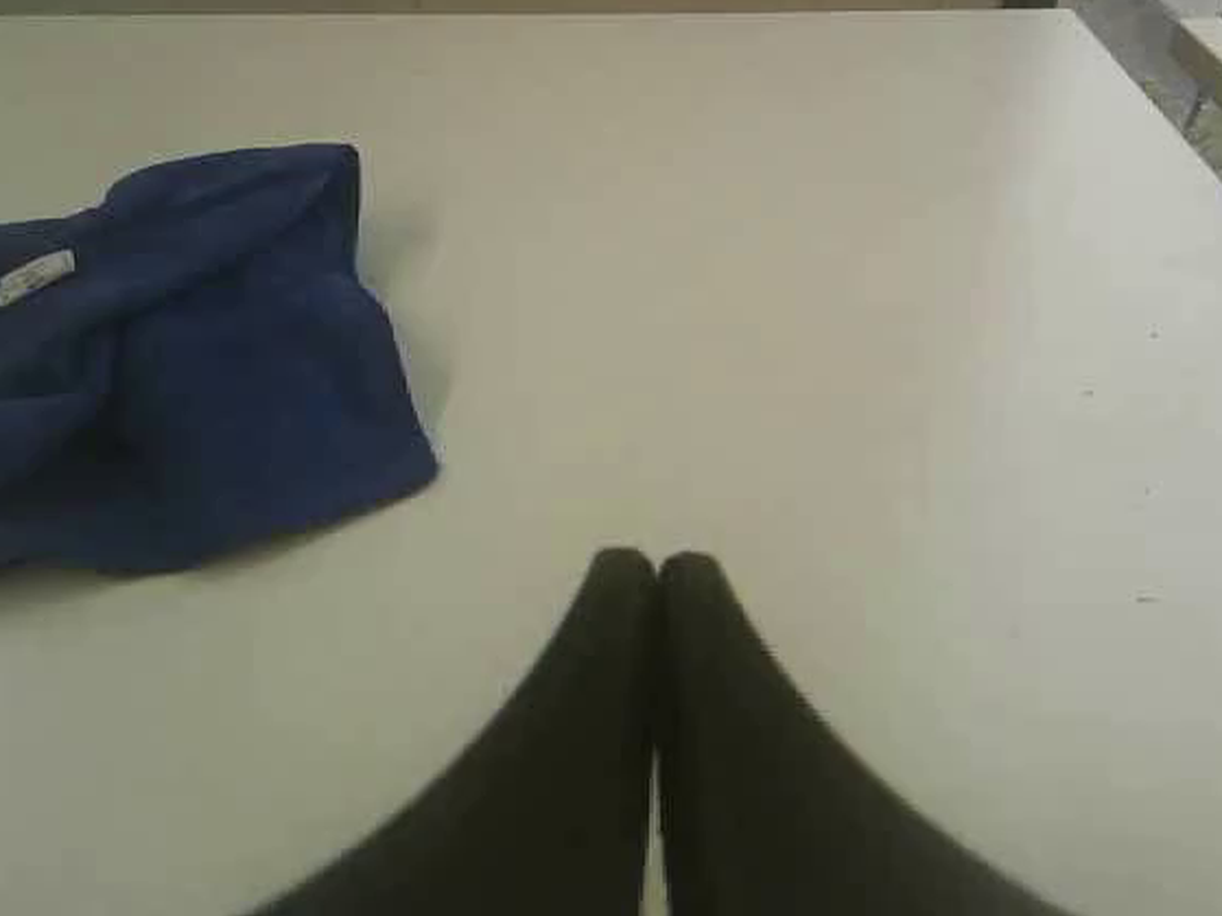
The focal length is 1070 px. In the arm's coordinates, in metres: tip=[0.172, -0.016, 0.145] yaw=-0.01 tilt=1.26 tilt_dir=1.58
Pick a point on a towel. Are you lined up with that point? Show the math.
Towel: pixel (162, 361)
Where the gripper would land if lowered vertically: below the image
Gap right in the image: about -0.164 m
Gap up in the image: about 0.201 m
Image right, in the arm's axes = (cos(yaw), sin(yaw)) = (cos(-0.01), sin(-0.01)) = (1.000, -0.010)
Image up, in the arm's axes = (-sin(yaw), cos(yaw)) = (0.010, 1.000)
Move = gap right * image right + gap up * image up = -0.164 * (1.000, -0.010) + 0.201 * (0.010, 1.000) = (-0.162, 0.203) m
Target = tip + move = (0.172, -0.016) + (-0.162, 0.203) = (0.010, 0.187) m
Length of the move = sqrt((-0.162)^2 + 0.203^2) = 0.260 m
Lined up (within 0.02 m)? 0.260 >= 0.02, so no
